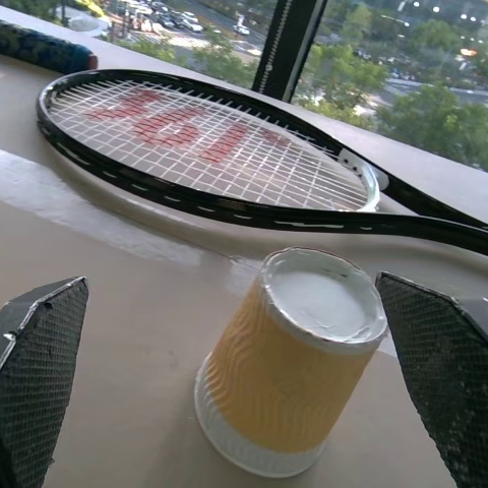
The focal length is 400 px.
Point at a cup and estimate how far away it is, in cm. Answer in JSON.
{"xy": [291, 362], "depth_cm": 11.8}
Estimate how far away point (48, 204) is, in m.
0.239
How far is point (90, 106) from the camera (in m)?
0.334
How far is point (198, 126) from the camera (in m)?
0.348
